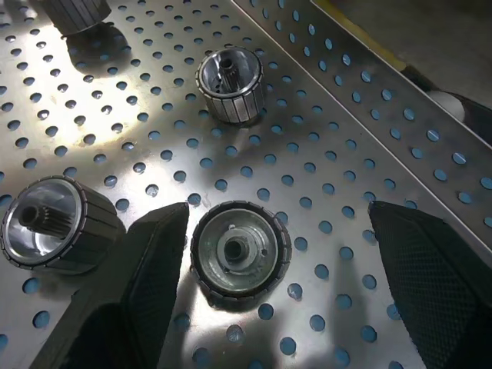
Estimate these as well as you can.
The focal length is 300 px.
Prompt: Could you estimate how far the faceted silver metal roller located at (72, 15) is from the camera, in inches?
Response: The camera is 7.2 inches from the faceted silver metal roller located at (72, 15).

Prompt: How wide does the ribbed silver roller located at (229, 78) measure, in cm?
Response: About 3.2 centimetres, judging by the image.

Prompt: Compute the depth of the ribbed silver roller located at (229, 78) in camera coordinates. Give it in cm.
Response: That's 14.9 centimetres.

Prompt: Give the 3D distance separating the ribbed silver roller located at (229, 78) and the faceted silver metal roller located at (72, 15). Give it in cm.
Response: Somewhere around 11.8 centimetres.

